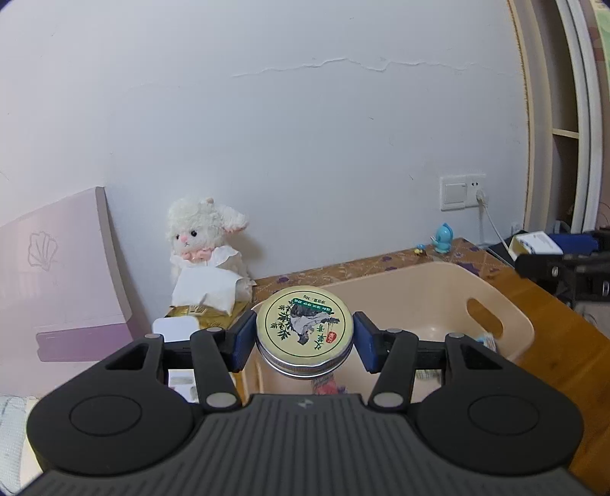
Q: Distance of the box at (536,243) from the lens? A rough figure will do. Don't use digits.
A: Seventeen centimetres
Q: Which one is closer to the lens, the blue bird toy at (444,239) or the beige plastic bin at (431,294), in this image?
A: The beige plastic bin
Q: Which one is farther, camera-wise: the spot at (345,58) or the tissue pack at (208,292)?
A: The spot at (345,58)
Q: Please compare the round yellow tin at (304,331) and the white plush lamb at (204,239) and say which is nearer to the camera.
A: The round yellow tin
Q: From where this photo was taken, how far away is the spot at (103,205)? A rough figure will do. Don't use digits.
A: Forty-nine centimetres
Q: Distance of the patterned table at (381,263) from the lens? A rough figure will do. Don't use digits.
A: Sixty-five centimetres
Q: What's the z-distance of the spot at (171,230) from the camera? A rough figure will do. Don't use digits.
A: Forty-seven centimetres
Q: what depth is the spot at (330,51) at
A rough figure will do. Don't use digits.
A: Forty-nine centimetres
